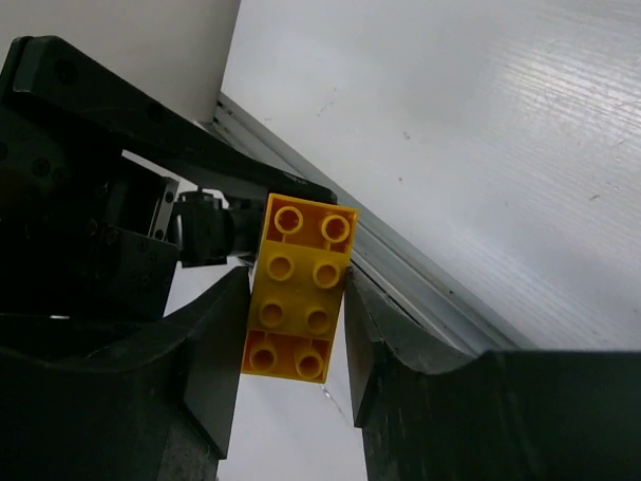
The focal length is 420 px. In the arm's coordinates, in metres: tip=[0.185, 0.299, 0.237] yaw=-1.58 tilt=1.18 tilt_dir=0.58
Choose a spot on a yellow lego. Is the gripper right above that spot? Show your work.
Yellow lego: at (306, 240)
Where the gripper would land: (296, 277)
Offset right in the picture: about 0.002 m
Offset up in the picture: about 0.013 m
Picture right, in the arm's axes = (cos(yaw), sin(yaw)) = (cos(-1.58), sin(-1.58)) = (-0.009, -1.000)
Picture up, in the arm's axes = (-sin(yaw), cos(yaw)) = (1.000, -0.009)
Move = offset right * picture right + offset up * picture up = 0.002 * (-0.009, -1.000) + 0.013 * (1.000, -0.009) = (0.013, -0.002) m
New position = tip + move = (0.185, 0.299) + (0.013, -0.002) = (0.198, 0.297) m
Distance to move = sqrt(0.013^2 + (-0.002)^2) = 0.013 m
Lined up (within 0.02 m)? 0.013 < 0.02, so yes
